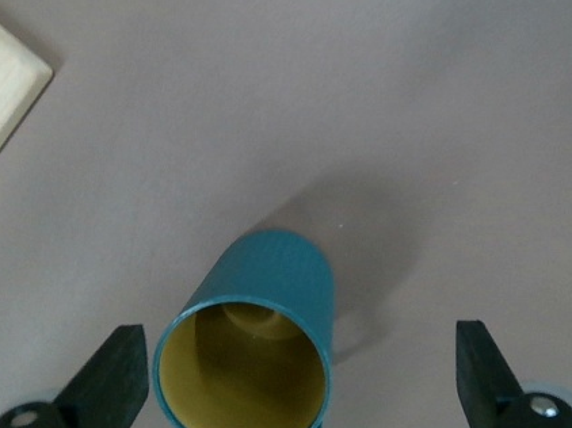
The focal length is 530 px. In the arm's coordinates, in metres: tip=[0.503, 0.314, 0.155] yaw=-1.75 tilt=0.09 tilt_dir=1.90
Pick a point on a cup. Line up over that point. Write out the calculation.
Cup: at (255, 347)
Going straight down, the gripper lands at: (335, 203)
Error right in the picture ≈ -0.045 m
Error up in the picture ≈ -0.078 m
Picture right, in the arm's axes = (cos(yaw), sin(yaw)) = (cos(-1.75), sin(-1.75)) = (-0.178, -0.984)
Picture up, in the arm's axes = (-sin(yaw), cos(yaw)) = (0.984, -0.178)
Move = error right * picture right + error up * picture up = -0.045 * (-0.178, -0.984) + (-0.078) * (0.984, -0.178) = (-0.069, 0.058) m
New position = tip + move = (0.503, 0.314) + (-0.069, 0.058) = (0.434, 0.372) m
Distance to move = sqrt((-0.069)^2 + 0.058^2) = 0.090 m
Already lined up (within 0.02 m)? 0.090 >= 0.02, so no
